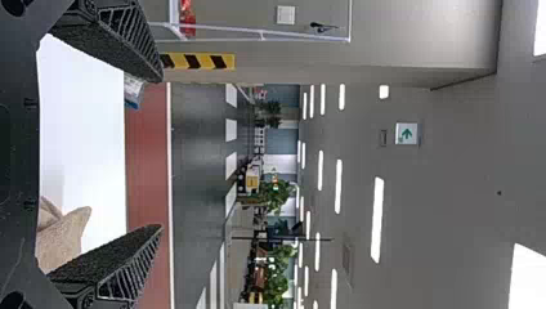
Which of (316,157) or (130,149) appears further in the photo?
(316,157)

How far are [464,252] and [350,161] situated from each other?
11.134 ft

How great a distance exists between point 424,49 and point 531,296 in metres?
1.715

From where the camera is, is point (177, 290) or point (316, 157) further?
point (316, 157)

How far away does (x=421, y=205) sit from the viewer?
2.967 m

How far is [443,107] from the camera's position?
2621 millimetres

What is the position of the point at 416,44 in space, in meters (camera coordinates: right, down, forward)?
(1.024, -0.779, 1.978)

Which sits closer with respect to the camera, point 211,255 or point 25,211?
point 25,211

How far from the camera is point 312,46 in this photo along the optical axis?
1983mm

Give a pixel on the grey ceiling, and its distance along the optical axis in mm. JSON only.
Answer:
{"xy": [451, 193], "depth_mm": 2491}

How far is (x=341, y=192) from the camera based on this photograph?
250.22 inches

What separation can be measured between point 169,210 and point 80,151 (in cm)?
279.3

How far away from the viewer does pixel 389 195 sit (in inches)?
149.51

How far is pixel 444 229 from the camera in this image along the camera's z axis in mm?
2565

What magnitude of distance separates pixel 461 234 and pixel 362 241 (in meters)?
2.636

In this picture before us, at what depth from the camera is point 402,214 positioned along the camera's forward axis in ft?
11.147

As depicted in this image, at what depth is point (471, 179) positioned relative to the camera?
87.69 inches

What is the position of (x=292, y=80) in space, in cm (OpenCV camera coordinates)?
(18.0, -66.6, 254.8)
